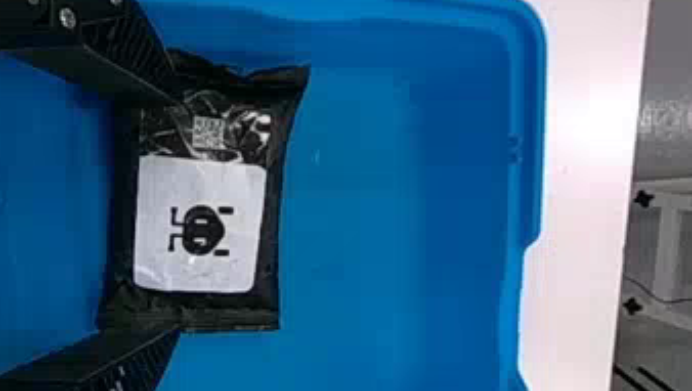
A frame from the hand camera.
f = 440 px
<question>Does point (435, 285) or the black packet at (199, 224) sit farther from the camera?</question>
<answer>point (435, 285)</answer>
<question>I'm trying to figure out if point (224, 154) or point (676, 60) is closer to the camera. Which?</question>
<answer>point (224, 154)</answer>
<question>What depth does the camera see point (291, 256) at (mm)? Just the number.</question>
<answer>254</answer>
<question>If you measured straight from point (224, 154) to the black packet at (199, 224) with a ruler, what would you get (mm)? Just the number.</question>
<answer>34</answer>
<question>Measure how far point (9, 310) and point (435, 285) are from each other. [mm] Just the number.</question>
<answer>227</answer>
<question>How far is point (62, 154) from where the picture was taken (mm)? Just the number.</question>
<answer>200</answer>
